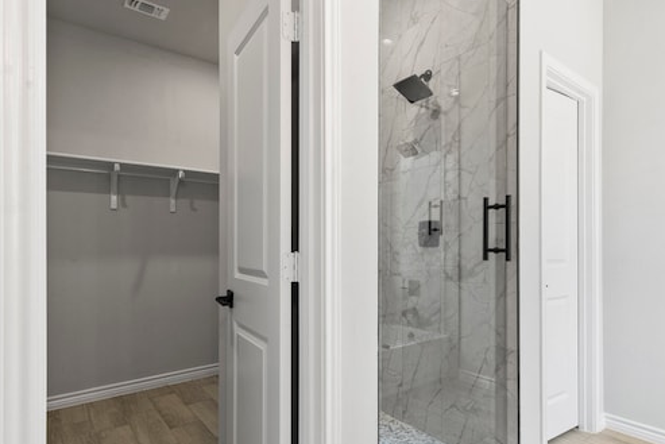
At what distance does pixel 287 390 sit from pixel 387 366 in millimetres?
967

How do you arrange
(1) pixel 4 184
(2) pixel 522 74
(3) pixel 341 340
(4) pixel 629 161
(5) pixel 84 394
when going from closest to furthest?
(1) pixel 4 184, (3) pixel 341 340, (2) pixel 522 74, (4) pixel 629 161, (5) pixel 84 394

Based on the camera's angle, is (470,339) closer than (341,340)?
No

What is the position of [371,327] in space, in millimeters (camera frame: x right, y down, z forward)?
(131, 349, 1264)

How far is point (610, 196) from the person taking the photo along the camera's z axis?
2464 mm

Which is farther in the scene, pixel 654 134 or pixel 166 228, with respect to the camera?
pixel 166 228

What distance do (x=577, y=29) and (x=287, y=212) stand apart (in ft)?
7.39

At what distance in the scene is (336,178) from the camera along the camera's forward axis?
3.91ft

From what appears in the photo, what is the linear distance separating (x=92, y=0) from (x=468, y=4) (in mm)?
2444

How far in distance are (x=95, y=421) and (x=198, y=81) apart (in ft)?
9.13

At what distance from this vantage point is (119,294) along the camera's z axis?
10.3 ft

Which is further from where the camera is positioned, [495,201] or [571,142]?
[571,142]

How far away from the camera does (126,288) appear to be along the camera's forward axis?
316 cm

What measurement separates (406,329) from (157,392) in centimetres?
215

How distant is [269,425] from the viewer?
4.31 feet

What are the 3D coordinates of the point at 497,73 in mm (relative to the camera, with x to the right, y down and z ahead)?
(870, -774, 2062)

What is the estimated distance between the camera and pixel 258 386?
1426mm

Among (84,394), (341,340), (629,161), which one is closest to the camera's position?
(341,340)

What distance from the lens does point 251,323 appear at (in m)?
1.51

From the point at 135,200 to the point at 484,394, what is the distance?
2905mm

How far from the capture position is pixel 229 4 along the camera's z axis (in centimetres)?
201

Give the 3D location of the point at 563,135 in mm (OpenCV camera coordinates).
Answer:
(1457, -539, 2425)

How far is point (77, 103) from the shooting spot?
3.08 meters
